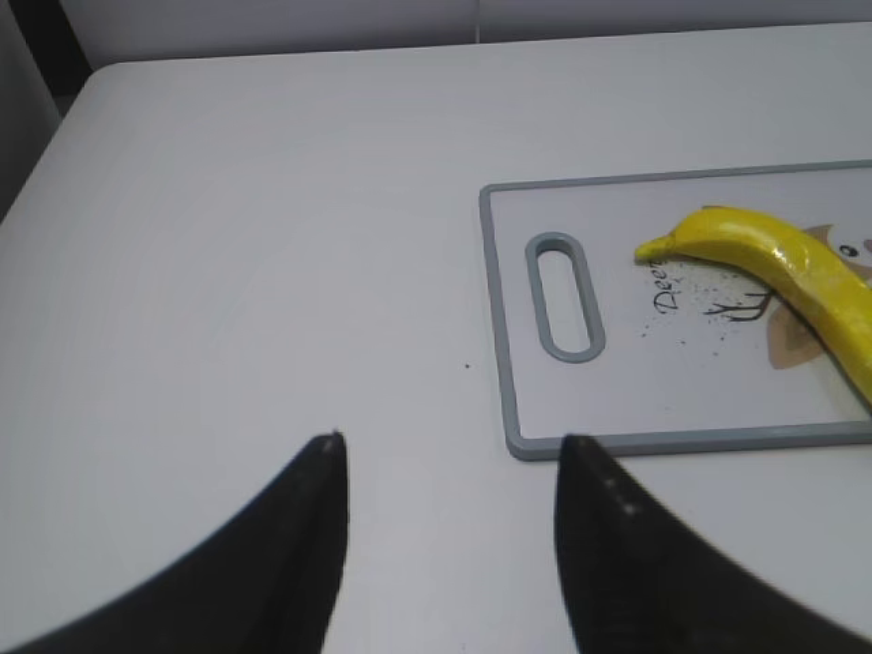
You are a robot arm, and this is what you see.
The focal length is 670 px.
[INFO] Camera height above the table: 34.0 cm.
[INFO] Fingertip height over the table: 22.7 cm.
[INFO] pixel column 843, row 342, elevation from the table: 2.2 cm.
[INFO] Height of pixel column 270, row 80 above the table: 0.0 cm.
